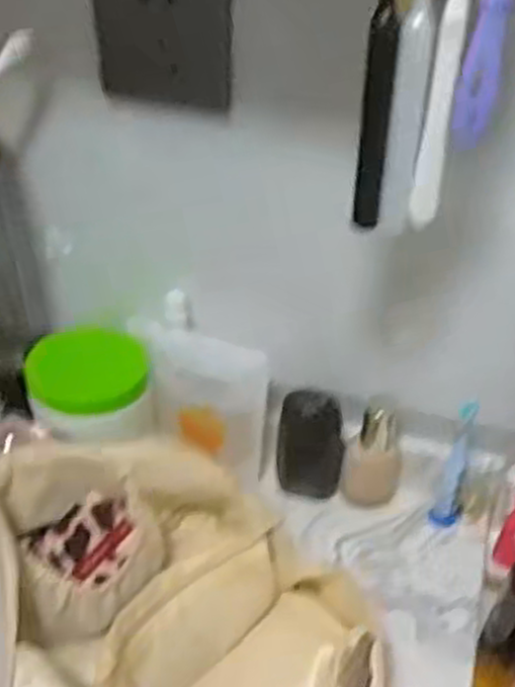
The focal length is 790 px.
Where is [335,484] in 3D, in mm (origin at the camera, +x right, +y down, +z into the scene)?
(63, 114, 629)

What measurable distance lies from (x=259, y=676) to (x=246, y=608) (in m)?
0.048

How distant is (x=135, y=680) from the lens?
1.616ft

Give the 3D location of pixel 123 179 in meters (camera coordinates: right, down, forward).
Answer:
(-0.094, -0.114, 0.591)

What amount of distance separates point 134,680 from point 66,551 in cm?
10.2

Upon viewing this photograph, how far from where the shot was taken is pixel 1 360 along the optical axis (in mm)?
639

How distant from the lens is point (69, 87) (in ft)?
1.826

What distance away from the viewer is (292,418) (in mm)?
608

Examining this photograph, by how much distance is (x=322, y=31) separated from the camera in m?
0.493

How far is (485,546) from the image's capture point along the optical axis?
2.137ft

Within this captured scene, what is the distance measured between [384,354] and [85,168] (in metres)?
0.253

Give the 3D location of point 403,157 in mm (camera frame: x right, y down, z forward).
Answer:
(77, -97, 430)

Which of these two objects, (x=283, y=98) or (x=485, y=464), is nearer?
(x=283, y=98)

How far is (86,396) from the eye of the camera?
0.614m

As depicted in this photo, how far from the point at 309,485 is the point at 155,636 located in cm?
19.5

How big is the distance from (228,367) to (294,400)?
56 mm

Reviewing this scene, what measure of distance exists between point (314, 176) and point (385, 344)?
134 millimetres

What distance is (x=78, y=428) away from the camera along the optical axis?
609 mm

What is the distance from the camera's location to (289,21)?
492 millimetres

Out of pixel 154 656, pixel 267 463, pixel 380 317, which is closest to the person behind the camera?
pixel 154 656

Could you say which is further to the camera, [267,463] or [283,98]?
[267,463]

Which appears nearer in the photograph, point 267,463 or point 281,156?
point 281,156

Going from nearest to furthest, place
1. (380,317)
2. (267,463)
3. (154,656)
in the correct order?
(154,656) < (380,317) < (267,463)
